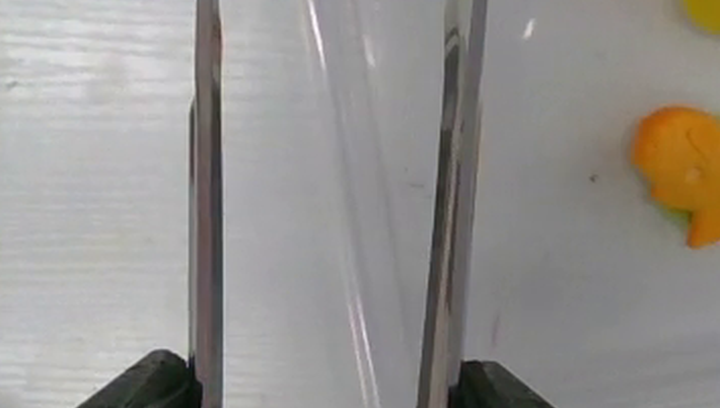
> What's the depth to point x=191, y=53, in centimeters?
I'd estimate 32.9 centimeters.
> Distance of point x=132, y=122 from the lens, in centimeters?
I'd say 32.9 centimeters.
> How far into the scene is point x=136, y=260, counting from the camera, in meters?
Around 0.334 meters.
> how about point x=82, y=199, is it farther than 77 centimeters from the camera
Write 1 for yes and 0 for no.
0
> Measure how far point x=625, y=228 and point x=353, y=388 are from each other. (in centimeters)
That's roughly 12.5 centimeters.
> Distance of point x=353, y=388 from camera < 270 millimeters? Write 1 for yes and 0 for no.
0
